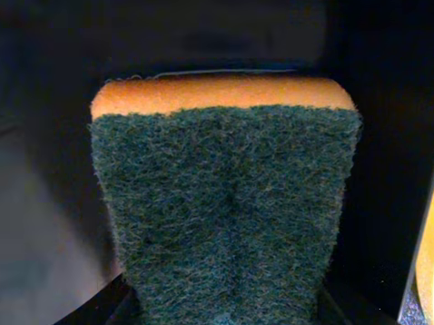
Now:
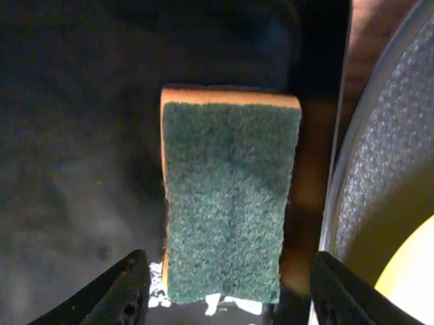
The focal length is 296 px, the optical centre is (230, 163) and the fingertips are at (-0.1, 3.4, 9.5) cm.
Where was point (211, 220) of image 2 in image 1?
[207, 297]
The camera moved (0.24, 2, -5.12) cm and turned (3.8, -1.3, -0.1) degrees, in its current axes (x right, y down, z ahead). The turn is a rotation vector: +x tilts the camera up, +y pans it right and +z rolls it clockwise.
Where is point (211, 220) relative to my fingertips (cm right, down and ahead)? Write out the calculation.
Same point in image 1: (207, 297)
Lens distortion: small
With the camera's turn undone = (207, 297) rotated by (-3.8, 1.3, 0.1) degrees = (213, 321)
Parallax in y = 321 - 220 = 101 px
Pixels from centre = 321 - 163 = 158 px
Depth = (focal length × move down - pixels from centre × move ahead) / parallax = (296 × 2 - 158 × (-5.12)) / 101 = (592 - (-808.96)) / 101 = 1400.96 / 101 = 13.9 cm
Right of the camera = (x - centre x) × depth / focal length = (211 - 230) × 13.9 / 296 = -0.9 cm
Down from the camera = (y - centre y) × depth / focal length = (220 - 163) × 13.9 / 296 = 2.7 cm
Offset = (right, down, depth) - fingertips = (-0.9, 2.7, 13.9) - (-0.1, 3.4, 9.5) = (-0.8, -0.7, 4.4) cm
Between the fingers? no
